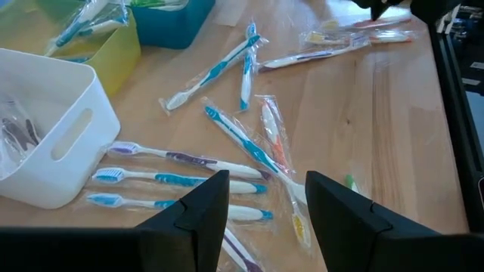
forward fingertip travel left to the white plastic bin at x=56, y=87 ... 0.199 metres
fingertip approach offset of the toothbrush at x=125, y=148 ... 0.160 metres
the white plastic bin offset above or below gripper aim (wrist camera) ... up: 0.014 metres
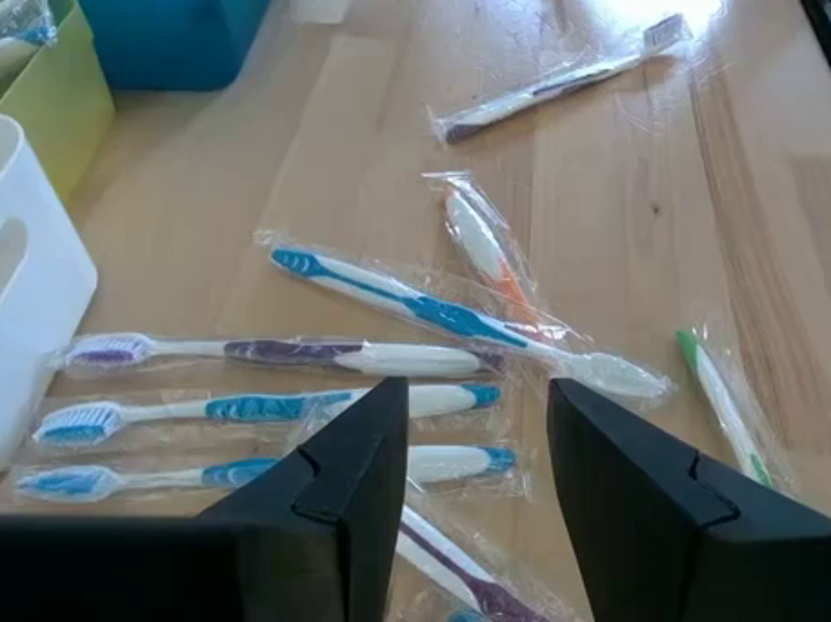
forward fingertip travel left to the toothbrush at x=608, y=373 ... 0.115 metres
